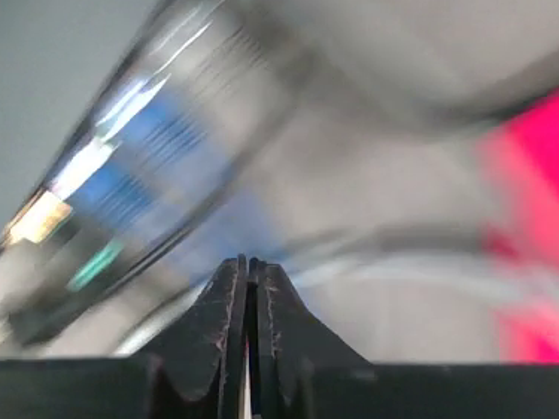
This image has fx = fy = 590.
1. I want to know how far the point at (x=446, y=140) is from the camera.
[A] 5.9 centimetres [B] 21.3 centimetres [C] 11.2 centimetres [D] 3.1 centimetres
B
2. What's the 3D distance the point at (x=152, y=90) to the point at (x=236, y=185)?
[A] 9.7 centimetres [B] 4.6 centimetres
B
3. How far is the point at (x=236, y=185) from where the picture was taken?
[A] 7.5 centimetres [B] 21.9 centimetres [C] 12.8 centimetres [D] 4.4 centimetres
B
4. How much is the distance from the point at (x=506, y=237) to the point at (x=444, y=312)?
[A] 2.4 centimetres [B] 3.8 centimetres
B
